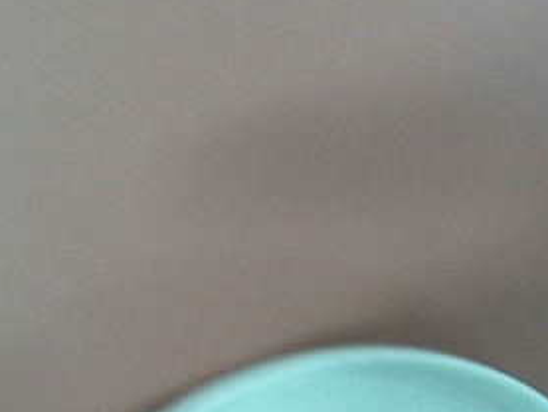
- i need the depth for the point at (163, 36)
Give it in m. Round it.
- About 0.22m.
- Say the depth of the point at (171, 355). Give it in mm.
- About 235mm.
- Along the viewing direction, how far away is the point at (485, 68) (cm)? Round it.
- About 24cm.
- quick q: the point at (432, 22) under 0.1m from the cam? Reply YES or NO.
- NO.
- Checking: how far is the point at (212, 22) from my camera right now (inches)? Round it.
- About 9in.
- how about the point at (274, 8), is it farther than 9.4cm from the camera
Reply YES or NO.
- YES.
